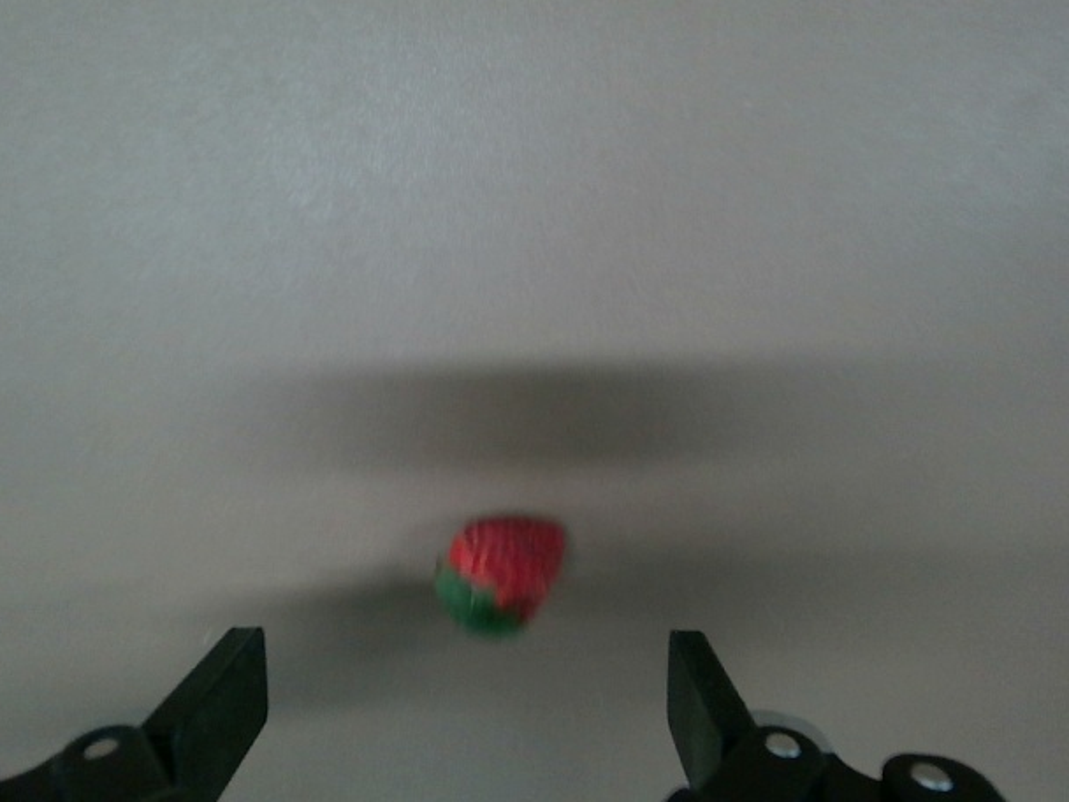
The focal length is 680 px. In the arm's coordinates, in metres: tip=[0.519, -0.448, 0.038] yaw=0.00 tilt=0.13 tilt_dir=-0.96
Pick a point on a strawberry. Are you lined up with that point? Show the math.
Strawberry: at (496, 574)
Spot straight below the gripper: (467, 601)
Offset right in the picture ≈ 0.008 m
Offset up in the picture ≈ 0.007 m
Picture right, in the arm's axes = (cos(yaw), sin(yaw)) = (cos(0.00), sin(0.00)) = (1.000, 0.000)
Picture up, in the arm's axes = (-sin(yaw), cos(yaw)) = (0.000, 1.000)
Move = offset right × picture right + offset up × picture up = 0.008 × (1.000, 0.000) + 0.007 × (0.000, 1.000) = (0.008, 0.007) m
Goal = tip + move = (0.519, -0.448) + (0.008, 0.007) = (0.527, -0.441) m
Length of the move = √(0.008² + 0.007²) = 0.011 m
Lined up (within 0.02 m)? 0.011 < 0.02, so yes
